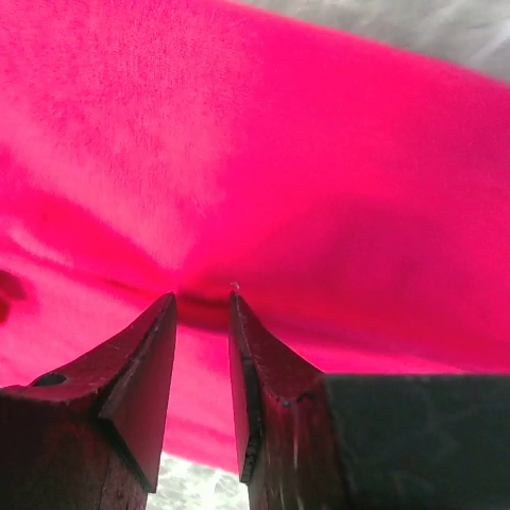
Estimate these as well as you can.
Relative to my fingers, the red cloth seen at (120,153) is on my left.
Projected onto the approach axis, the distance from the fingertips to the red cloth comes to 32 mm.
